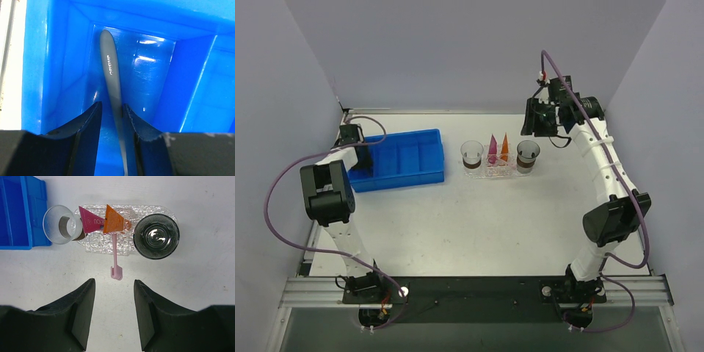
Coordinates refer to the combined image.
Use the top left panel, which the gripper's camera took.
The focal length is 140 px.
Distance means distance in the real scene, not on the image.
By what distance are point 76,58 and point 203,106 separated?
134mm

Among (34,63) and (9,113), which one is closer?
(34,63)

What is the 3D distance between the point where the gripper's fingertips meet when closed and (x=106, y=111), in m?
0.010

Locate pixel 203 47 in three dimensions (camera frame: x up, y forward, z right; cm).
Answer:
(3.1, 10.5, 6.4)

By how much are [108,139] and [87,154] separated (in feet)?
0.276

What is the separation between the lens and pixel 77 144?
0.064 metres

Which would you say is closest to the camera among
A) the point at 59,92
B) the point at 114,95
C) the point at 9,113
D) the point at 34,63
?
the point at 34,63

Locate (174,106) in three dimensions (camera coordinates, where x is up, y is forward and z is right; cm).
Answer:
(-1.5, 12.8, 5.2)

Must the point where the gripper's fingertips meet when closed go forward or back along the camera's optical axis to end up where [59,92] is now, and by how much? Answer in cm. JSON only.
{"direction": "back", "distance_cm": 4.8}

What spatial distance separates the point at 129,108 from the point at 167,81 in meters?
0.049

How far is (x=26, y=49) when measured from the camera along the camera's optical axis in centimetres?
7.7

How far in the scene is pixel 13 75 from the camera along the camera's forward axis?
6.22 inches

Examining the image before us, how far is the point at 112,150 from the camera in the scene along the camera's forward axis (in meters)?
0.167

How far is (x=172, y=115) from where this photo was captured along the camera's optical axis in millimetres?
130

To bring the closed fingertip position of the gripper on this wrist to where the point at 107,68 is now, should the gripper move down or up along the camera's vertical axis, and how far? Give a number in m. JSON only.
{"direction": "up", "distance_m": 0.037}

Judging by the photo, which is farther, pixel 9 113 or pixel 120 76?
pixel 9 113

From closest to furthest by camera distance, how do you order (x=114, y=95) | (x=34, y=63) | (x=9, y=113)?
(x=34, y=63)
(x=114, y=95)
(x=9, y=113)

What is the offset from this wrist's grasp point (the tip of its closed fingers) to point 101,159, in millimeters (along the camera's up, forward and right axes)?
(-66, 22, -13)

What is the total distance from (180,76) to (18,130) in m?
0.122

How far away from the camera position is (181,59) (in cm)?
12.6

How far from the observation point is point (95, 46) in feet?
0.453

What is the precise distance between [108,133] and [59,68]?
0.096 metres

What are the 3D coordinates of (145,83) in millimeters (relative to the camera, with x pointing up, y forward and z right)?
(6, 145, 28)

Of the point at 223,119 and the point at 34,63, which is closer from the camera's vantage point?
the point at 34,63

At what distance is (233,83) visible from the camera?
0.141 meters

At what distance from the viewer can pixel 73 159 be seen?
2.39 inches
